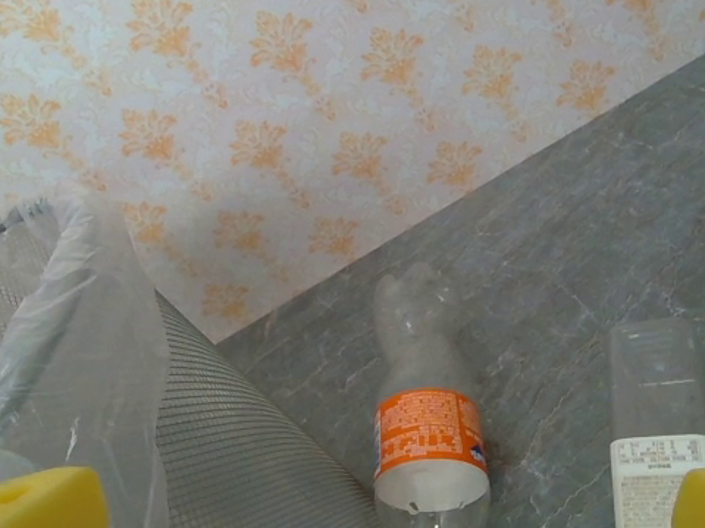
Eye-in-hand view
Can you see whether the point at [592, 439] or the white-labelled bottle near [661, 468] is farther from the camera?

The point at [592, 439].

what is distance of the orange-labelled bottle near [428, 439] to the camera
Use cm. A rough figure will do.

About 33 cm.

How far back is the point at [552, 399] relative to the point at [222, 411], as seen by the camera in cm? A rough figure will do.

About 11 cm.

how far is the point at [447, 517] from the orange-labelled bottle near [428, 439] in real life
Use cm. A rough figure will do.

About 4 cm.

Guess how far the point at [353, 187] is from the lens. Use cm. A rough figure will do.

About 57 cm.

Which is further into the scene, the point at [447, 517] or the point at [306, 285]?

The point at [306, 285].

Please report the distance between the lens and the point at [331, 316]. Use cm. A rough figure will do.

About 57 cm.

